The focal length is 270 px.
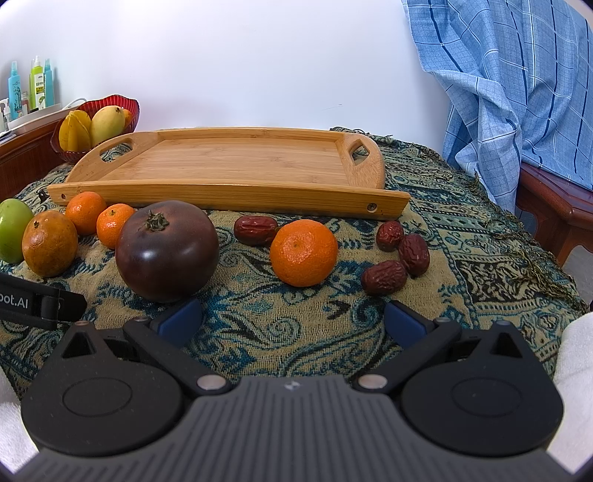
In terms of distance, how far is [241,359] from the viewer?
4.87 inches

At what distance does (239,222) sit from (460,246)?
0.182 meters

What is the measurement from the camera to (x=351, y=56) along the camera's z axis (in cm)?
55.9

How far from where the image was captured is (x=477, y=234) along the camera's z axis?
0.225m

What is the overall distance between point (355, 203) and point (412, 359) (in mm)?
163

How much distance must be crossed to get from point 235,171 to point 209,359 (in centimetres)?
21.3

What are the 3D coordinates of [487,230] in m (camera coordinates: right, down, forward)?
(0.203, -0.006, 0.236)

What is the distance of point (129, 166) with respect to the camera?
12.35 inches

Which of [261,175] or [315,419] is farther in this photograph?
[261,175]

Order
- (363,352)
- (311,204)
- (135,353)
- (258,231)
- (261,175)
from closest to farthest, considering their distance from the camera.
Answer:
(135,353) < (363,352) < (258,231) < (311,204) < (261,175)

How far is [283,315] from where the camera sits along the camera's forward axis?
0.147 meters

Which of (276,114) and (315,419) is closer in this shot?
(315,419)

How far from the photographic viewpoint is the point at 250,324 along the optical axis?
14.2 cm

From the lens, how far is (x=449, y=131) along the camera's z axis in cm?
58.1

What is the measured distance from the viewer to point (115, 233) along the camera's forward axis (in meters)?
0.171

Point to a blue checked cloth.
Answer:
(519,93)

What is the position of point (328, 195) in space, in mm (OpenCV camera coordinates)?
(28, -31, 212)

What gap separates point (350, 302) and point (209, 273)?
0.267 ft
